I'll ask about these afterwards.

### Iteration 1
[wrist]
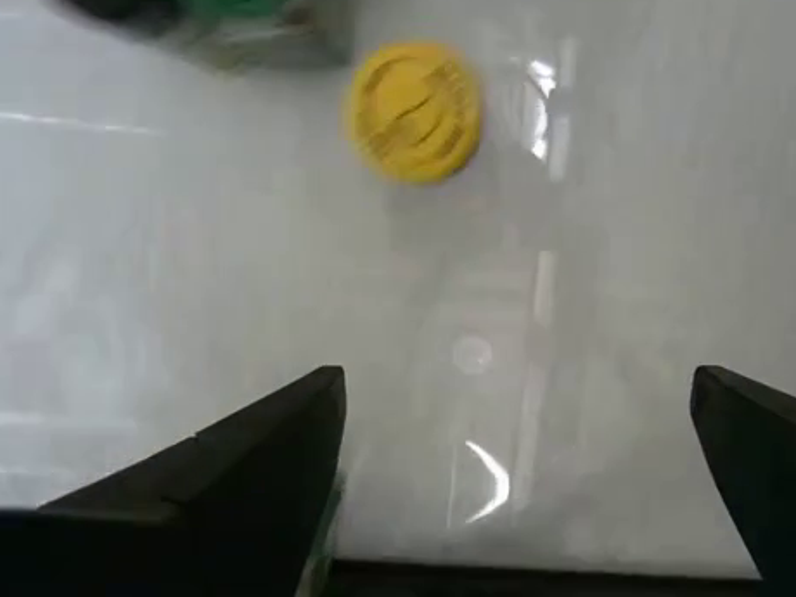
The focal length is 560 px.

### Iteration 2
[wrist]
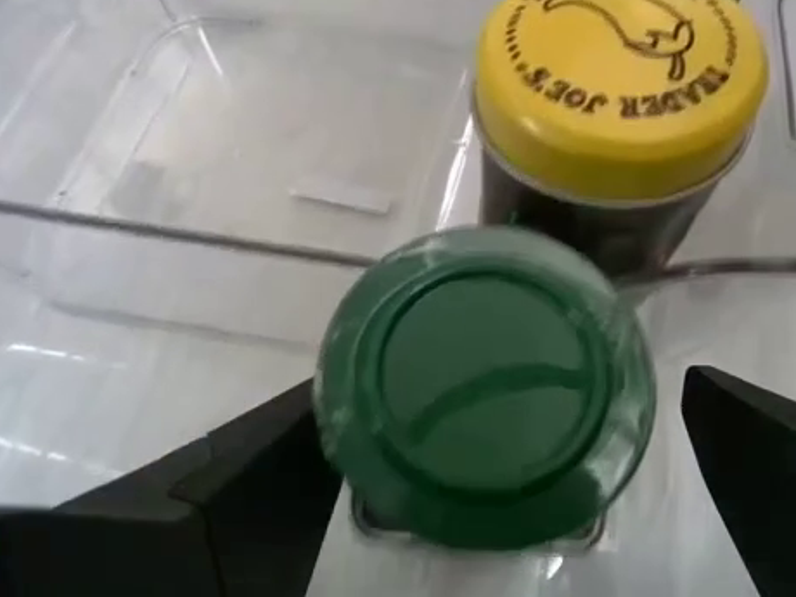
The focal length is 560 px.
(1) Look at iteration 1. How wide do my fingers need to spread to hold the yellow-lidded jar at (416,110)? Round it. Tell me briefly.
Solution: The yellow-lidded jar at (416,110) measures 2 inches across.
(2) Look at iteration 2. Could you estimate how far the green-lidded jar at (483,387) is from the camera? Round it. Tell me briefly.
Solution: The distance from the camera to the green-lidded jar at (483,387) is 3 inches.
